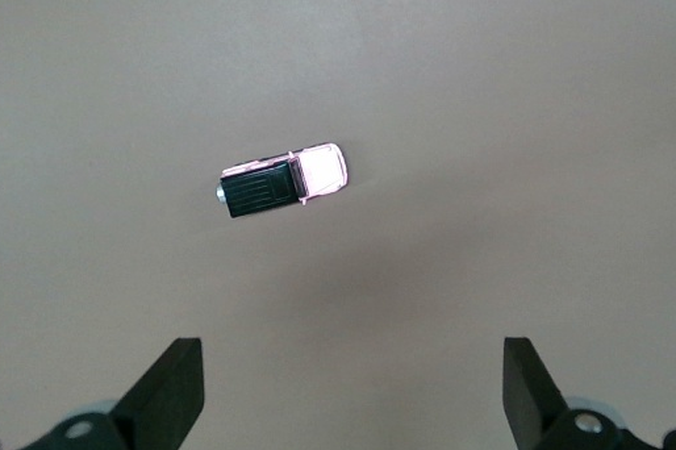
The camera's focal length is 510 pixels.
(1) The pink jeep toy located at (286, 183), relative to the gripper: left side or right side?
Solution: left
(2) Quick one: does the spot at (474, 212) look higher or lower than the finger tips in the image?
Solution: higher
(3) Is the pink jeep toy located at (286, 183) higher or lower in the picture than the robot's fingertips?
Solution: higher
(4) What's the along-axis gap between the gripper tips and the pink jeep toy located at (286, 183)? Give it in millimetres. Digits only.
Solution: 347
